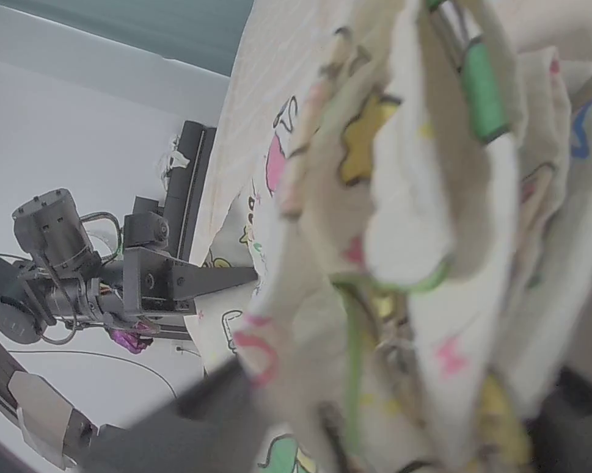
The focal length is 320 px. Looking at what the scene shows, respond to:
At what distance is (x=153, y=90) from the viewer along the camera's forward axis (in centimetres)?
224.1

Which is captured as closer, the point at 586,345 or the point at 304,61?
the point at 586,345

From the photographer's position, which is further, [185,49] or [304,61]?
[185,49]

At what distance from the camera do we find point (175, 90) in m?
2.304

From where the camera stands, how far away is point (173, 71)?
7.482 feet

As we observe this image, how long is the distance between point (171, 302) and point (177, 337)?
2.408m

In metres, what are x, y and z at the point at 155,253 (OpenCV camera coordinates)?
(-0.115, 0.017, 0.263)

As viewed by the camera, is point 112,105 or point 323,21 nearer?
point 323,21

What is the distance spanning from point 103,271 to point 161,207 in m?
2.257

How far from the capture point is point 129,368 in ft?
7.560

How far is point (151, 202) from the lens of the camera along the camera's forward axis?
2287mm

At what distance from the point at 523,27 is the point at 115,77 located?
8.981 feet

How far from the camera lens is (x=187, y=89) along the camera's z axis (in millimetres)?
2338

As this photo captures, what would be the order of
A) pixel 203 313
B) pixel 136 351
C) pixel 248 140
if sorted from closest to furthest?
1. pixel 203 313
2. pixel 248 140
3. pixel 136 351

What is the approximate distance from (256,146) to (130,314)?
269 millimetres

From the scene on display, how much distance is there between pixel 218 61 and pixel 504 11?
2637mm

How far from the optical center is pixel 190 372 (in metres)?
2.508

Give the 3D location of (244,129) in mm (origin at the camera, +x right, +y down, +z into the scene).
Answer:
(-96, -182, 544)

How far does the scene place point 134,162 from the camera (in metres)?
2.307

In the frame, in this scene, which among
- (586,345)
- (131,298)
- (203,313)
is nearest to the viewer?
(586,345)

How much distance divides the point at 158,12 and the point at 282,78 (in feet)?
6.866

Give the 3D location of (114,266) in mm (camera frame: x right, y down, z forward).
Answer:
(-163, 32, 283)

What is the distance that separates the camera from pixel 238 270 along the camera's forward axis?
0.905 feet
